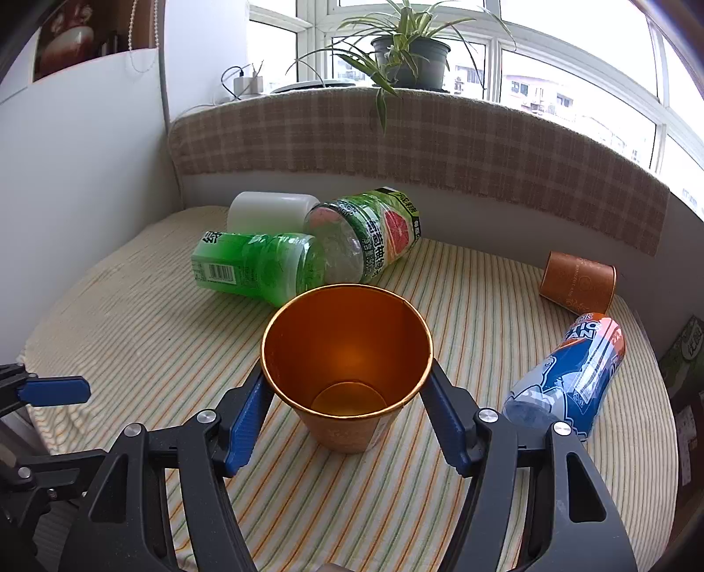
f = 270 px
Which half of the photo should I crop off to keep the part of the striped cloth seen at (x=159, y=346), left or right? right
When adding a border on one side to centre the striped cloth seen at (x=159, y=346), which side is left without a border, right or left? right
